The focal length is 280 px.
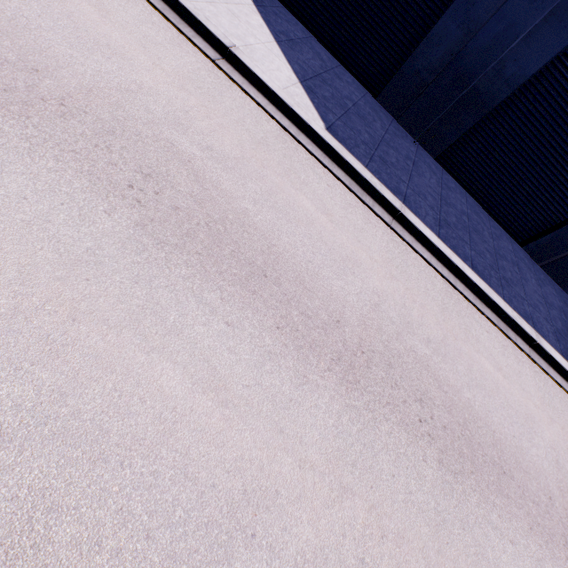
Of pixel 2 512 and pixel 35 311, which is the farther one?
pixel 35 311

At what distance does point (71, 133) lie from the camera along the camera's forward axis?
10.8 feet

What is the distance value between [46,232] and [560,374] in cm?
1120

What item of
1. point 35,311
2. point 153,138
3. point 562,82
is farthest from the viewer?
point 562,82

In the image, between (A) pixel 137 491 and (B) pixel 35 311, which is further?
(B) pixel 35 311

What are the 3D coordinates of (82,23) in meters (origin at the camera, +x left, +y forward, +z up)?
(3.02, 4.25, 3.90)

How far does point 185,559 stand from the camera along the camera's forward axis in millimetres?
2143

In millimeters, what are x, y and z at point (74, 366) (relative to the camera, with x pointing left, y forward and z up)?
(1719, 2326, -680)

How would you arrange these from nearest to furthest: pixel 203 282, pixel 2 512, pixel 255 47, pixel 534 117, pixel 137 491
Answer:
pixel 2 512 < pixel 137 491 < pixel 203 282 < pixel 255 47 < pixel 534 117

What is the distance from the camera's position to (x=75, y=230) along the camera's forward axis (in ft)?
9.29

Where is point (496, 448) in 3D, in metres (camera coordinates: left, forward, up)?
(-3.58, 4.78, -2.77)

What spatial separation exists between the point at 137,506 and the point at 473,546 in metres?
4.14

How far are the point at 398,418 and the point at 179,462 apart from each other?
291 cm

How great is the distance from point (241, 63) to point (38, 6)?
3.26 m

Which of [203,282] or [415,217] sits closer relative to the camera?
[203,282]

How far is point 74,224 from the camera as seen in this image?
2.85 m

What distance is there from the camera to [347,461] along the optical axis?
3.23 m

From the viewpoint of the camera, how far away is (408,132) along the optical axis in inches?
393

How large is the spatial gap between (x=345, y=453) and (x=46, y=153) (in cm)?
467

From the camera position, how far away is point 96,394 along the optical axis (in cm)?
232

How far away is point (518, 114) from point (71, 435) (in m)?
13.1

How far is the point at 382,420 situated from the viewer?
377cm

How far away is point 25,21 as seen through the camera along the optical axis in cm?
371
